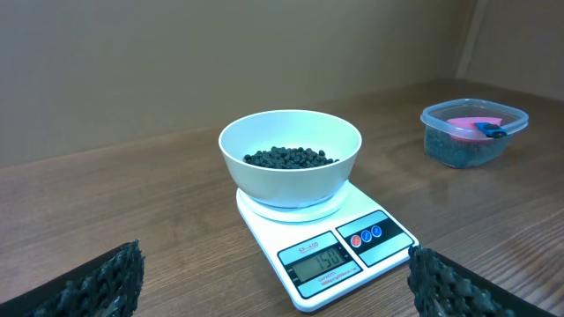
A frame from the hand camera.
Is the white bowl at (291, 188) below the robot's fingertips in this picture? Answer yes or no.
No.

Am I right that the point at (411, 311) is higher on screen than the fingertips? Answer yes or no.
No.

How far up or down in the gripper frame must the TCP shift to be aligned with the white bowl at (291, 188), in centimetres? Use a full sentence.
The TCP, moving up or down in the gripper frame to center on the white bowl at (291, 188), needs to go 7.9 centimeters down.

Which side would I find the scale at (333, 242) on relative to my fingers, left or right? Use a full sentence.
In this image, the scale at (333, 242) sits on the gripper's right.

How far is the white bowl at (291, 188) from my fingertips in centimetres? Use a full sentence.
The white bowl at (291, 188) sits 19.0 centimeters from the gripper's fingertips.

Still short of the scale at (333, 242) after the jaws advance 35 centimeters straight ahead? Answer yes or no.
no

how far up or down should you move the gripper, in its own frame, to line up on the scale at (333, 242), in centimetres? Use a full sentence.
The TCP, moving up or down in the gripper frame to center on the scale at (333, 242), needs to go 13.8 centimeters down.

